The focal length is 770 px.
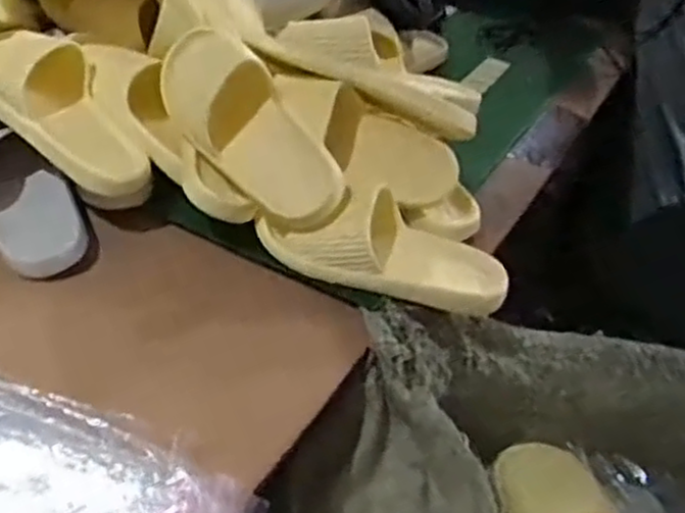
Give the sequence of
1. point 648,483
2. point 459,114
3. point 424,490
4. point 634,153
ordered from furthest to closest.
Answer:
1. point 634,153
2. point 648,483
3. point 459,114
4. point 424,490

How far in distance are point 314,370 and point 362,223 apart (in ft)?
0.495

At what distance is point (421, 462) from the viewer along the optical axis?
0.737 meters

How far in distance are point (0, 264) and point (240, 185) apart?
25.8 cm

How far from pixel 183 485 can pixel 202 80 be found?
1.445 ft

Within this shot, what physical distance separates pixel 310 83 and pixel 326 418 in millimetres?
336

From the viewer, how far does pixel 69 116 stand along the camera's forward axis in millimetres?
827

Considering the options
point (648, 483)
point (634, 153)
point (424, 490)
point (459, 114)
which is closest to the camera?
point (424, 490)

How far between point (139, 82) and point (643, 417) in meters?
0.714

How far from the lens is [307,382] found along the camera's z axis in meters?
0.719

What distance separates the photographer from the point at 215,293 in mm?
753

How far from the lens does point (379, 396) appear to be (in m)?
0.734

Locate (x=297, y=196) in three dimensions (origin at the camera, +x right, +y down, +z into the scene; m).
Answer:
(-0.046, -0.061, 0.778)

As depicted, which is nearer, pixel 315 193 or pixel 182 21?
pixel 315 193

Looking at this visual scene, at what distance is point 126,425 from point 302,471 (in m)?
0.191

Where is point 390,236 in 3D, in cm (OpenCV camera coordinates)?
(4.9, -2.1, 80.1)

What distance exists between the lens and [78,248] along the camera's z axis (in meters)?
0.743

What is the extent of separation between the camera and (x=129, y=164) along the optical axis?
808mm

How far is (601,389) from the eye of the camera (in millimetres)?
917

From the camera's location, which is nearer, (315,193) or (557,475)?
(315,193)

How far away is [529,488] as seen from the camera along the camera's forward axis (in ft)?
2.920

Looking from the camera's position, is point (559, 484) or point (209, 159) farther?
point (559, 484)

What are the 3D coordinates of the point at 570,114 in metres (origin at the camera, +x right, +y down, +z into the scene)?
(0.370, -0.231, 1.287)
